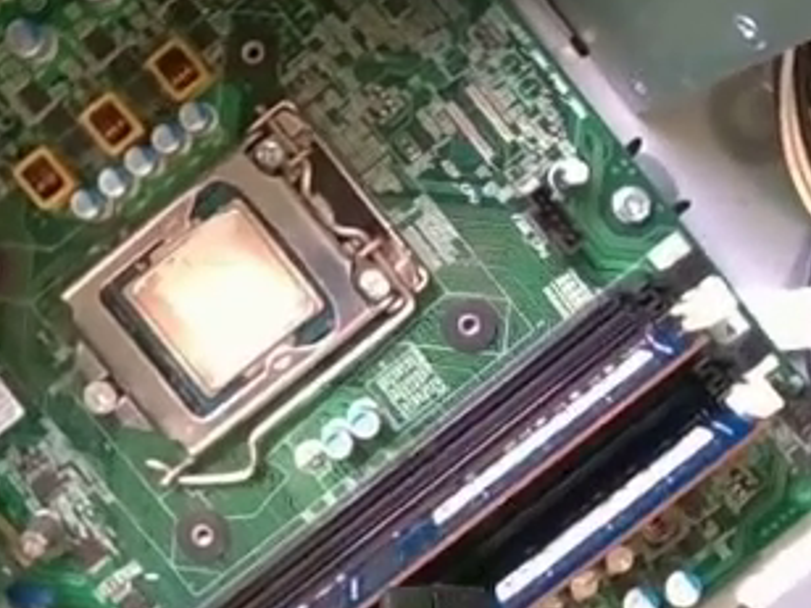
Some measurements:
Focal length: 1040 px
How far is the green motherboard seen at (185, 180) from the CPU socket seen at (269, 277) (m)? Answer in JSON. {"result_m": 0.028}
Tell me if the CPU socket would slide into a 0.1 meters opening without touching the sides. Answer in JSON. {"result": true}
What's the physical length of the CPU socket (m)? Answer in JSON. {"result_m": 0.071}
